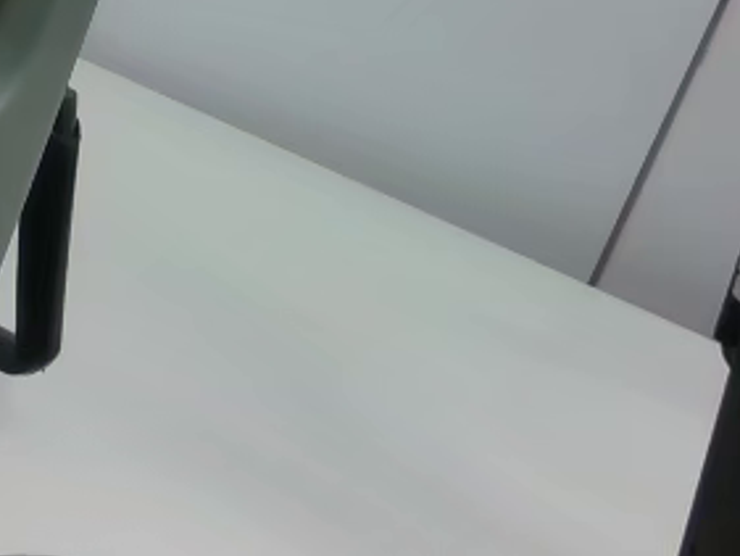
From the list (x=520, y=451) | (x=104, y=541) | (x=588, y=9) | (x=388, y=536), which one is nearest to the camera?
(x=104, y=541)

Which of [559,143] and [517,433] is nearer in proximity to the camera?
[517,433]

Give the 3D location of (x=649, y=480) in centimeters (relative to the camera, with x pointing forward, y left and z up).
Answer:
(67.9, -11.2, -8.2)

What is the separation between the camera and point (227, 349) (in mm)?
635

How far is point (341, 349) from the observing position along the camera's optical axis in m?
0.681

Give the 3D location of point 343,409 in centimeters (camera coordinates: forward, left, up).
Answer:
(62.4, 1.0, -5.1)

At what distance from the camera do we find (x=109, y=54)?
0.981 meters

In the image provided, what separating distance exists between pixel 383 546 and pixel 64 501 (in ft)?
0.368

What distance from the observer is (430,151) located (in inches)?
37.87

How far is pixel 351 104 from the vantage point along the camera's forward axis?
962 millimetres

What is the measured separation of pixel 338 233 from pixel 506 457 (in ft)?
0.728

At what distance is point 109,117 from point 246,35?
0.415ft

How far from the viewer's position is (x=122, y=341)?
1.982 ft

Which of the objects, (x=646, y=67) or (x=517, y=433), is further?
(x=646, y=67)

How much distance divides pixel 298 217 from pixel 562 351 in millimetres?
150

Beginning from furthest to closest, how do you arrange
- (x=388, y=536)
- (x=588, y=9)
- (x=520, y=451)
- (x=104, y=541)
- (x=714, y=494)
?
(x=588, y=9)
(x=520, y=451)
(x=388, y=536)
(x=104, y=541)
(x=714, y=494)

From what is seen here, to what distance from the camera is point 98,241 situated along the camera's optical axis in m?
0.692

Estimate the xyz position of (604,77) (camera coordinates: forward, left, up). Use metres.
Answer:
(0.931, -0.132, 0.114)

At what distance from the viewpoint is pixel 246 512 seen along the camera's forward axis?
0.520m

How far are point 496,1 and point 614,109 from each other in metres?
0.091

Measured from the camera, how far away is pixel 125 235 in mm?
712

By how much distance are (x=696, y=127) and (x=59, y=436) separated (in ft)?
1.701

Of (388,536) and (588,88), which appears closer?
(388,536)
